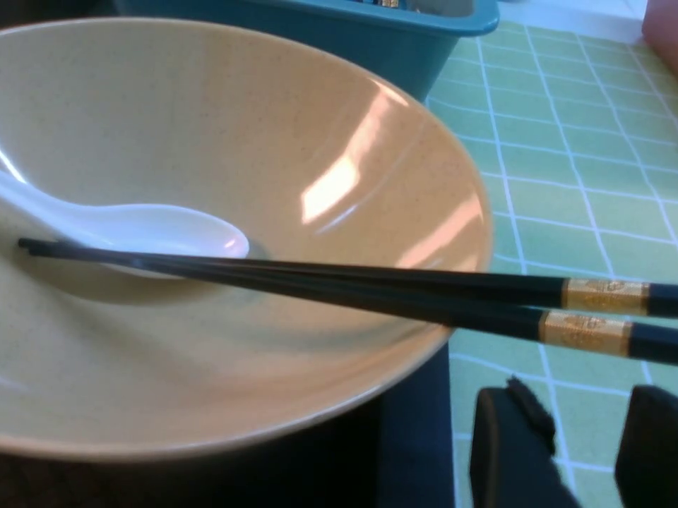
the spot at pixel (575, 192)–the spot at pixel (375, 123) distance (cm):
17
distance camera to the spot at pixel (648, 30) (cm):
57
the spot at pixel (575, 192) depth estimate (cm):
38
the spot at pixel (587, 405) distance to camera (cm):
27
